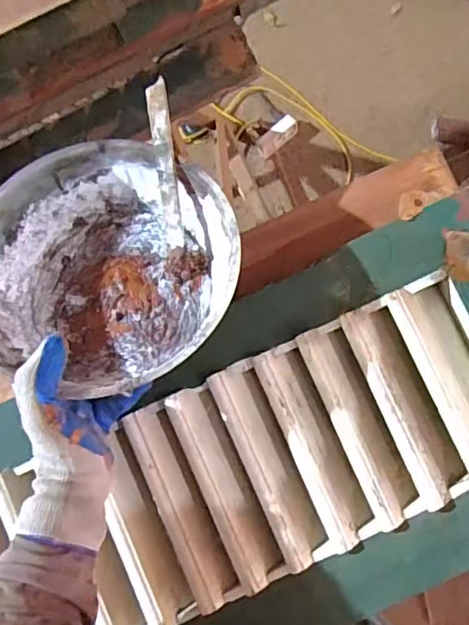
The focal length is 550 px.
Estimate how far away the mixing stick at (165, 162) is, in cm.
44.5
